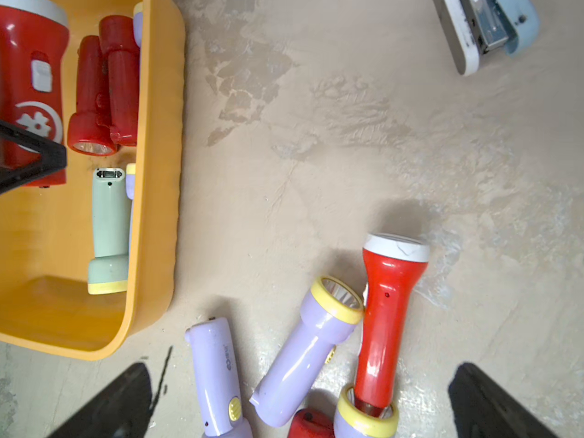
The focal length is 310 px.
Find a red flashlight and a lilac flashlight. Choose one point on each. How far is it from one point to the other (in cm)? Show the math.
Red flashlight: pixel (395, 256), depth ≈ 21.5 cm
Lilac flashlight: pixel (330, 310), depth ≈ 23.4 cm
Difference across the image ≈ 5.9 cm
Depth difference = 23.4 - 21.5 = 1.9 cm
Straight-line distance = √(difference across the image² + depth difference²) = √(5.9² + 1.9²) = 6.2 cm
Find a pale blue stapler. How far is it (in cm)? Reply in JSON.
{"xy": [487, 14], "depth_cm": 22.7}
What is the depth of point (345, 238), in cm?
27.6
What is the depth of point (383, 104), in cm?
27.1
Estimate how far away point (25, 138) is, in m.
0.201
